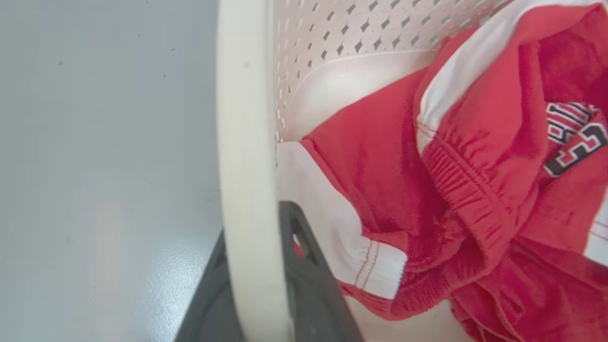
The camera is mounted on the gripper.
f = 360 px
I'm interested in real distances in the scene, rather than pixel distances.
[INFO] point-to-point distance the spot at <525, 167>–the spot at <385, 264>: 74 mm
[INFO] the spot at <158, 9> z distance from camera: 326 mm
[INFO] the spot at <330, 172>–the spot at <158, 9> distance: 266 mm
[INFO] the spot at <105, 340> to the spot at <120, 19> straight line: 307 mm
